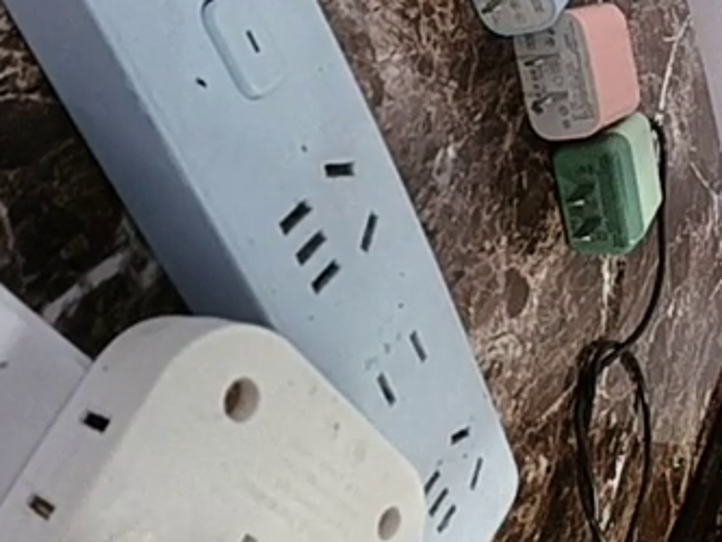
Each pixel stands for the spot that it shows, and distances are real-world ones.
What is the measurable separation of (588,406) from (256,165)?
20.0 centimetres

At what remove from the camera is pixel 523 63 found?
0.239 m

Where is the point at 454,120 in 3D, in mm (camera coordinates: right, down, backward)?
(27, -43, -211)

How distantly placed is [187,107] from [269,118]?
0.017 meters

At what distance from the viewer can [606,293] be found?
0.980 feet

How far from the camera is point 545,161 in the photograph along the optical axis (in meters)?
0.255

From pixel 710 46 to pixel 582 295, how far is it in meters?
0.308

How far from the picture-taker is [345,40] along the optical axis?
17.7 centimetres

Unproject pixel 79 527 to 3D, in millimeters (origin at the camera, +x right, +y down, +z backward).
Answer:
(-31, 29, -75)

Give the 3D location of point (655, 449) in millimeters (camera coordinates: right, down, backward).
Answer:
(156, 92, -362)

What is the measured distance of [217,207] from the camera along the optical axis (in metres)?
0.113

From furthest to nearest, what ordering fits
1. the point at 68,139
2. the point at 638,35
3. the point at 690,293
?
the point at 690,293, the point at 638,35, the point at 68,139

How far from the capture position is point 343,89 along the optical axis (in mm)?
134

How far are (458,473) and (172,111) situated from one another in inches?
4.16

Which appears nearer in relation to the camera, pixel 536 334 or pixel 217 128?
pixel 217 128

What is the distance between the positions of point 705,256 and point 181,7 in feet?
1.296

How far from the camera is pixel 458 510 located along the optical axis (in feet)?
0.552

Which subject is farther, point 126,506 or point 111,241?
point 111,241

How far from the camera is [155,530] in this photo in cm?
8.2

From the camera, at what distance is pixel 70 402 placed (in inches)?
3.42

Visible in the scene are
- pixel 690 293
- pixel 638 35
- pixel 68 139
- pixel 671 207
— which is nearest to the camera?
pixel 68 139

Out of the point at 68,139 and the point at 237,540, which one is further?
the point at 68,139
